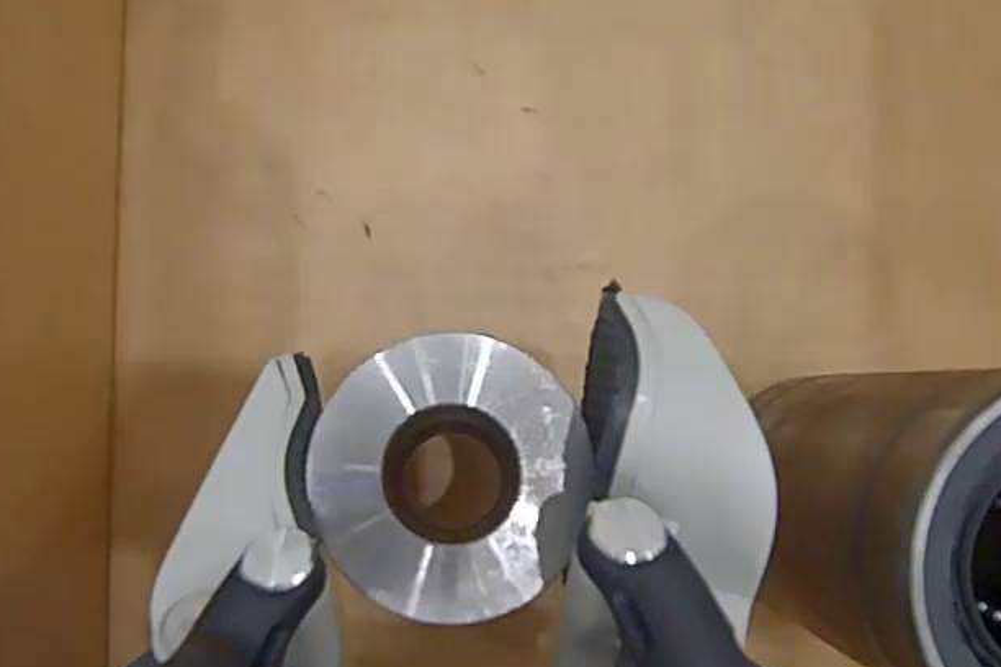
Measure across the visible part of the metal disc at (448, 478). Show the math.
Physical span: about 4.0 cm
Edge pixels: (448, 334), (448, 623)
Span in pixels = 623 - 334 = 289 px
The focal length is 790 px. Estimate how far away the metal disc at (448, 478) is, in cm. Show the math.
Distance = focal length * physical span / span in pixels = 790 * 4.0 / 289 = 10.9 cm
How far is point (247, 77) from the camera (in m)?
0.160
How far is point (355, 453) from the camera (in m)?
0.109
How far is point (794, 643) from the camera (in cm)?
16.5
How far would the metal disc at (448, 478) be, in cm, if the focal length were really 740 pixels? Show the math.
Distance = focal length * physical span / span in pixels = 740 * 4.0 / 289 = 10.2 cm
